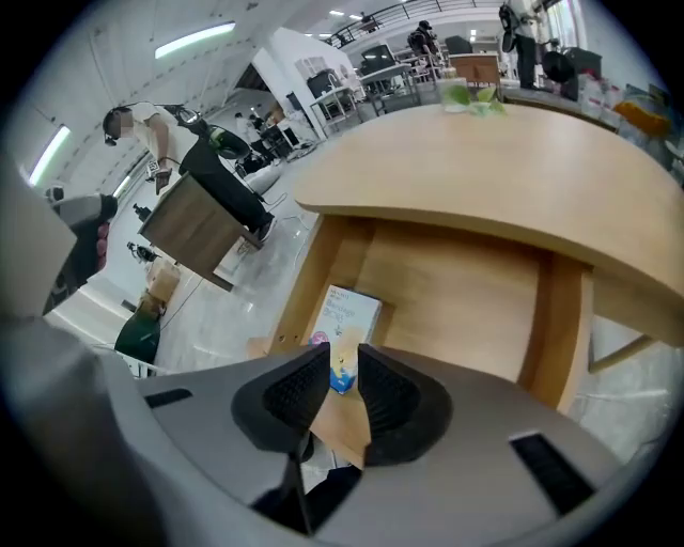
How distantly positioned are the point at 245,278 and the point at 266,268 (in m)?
0.232

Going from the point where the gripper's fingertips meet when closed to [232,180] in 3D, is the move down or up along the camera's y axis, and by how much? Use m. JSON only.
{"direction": "up", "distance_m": 0.692}

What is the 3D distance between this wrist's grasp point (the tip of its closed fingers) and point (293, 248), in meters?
1.017

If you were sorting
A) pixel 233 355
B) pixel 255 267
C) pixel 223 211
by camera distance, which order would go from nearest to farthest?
pixel 233 355 → pixel 223 211 → pixel 255 267

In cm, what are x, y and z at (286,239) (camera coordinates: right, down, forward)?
(-42.4, -18.9, 114.5)

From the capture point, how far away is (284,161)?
10.456ft

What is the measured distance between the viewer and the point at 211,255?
902mm

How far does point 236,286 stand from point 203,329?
0.485 m

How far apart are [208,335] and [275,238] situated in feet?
3.026

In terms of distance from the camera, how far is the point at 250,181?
2.078m

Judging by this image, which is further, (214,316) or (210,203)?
(214,316)

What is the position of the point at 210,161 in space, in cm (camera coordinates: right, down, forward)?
(-91.3, -70.5, 79.0)

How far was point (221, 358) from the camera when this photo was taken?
2.538 feet

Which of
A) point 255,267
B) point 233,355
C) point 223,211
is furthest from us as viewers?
point 255,267

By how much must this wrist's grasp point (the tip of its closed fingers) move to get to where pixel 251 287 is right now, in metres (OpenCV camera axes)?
(-0.628, 0.101, 0.904)

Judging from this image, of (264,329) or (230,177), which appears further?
(230,177)

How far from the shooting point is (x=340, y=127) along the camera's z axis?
9.718 feet

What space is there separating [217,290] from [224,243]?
0.538 metres

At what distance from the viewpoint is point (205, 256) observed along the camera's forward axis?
0.876 metres

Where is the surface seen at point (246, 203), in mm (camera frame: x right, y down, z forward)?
(-773, -489, 1113)

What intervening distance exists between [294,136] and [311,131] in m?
0.406

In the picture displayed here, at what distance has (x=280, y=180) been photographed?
231.3 centimetres

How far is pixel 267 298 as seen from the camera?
0.896m

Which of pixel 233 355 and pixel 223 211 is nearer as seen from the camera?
pixel 233 355

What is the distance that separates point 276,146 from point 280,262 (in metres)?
4.353

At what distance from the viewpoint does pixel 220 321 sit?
0.965 metres
